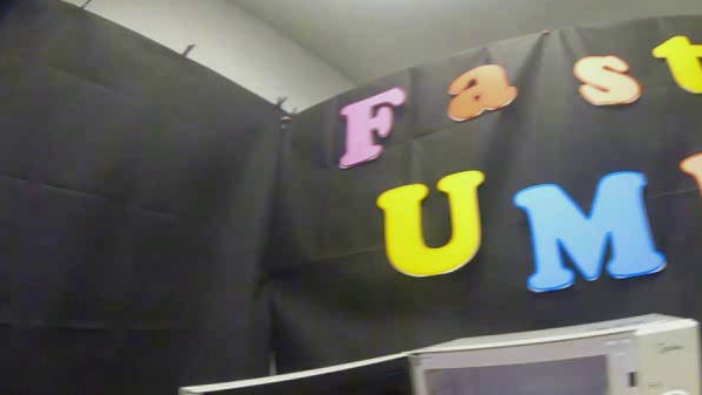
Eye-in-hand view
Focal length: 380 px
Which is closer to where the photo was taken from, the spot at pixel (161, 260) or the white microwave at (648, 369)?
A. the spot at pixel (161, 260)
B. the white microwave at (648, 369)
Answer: B
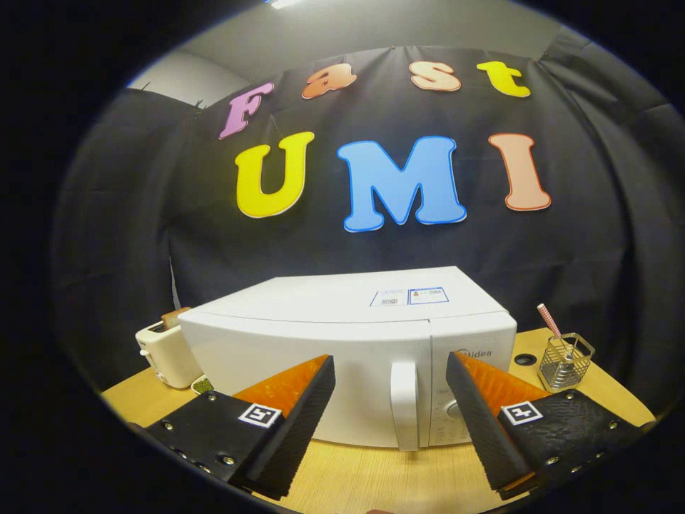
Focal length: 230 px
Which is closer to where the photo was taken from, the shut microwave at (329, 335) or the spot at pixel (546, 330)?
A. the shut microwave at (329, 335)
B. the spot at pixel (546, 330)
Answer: A
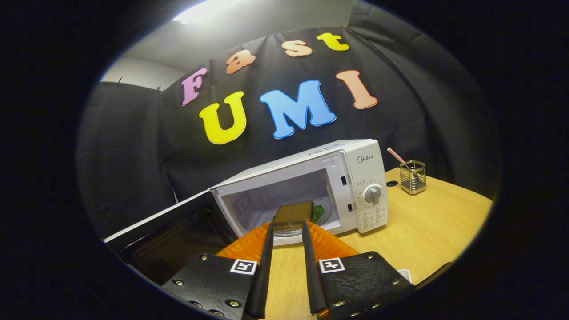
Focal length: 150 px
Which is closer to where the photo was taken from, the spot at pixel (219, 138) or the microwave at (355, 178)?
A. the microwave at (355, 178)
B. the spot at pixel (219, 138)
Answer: A
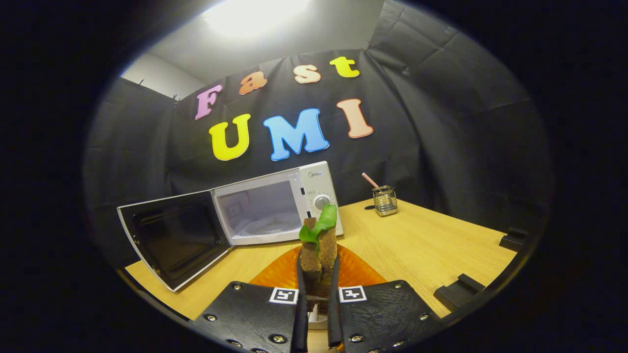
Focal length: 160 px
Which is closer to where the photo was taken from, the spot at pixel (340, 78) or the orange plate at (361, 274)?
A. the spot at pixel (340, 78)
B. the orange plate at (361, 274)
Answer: B
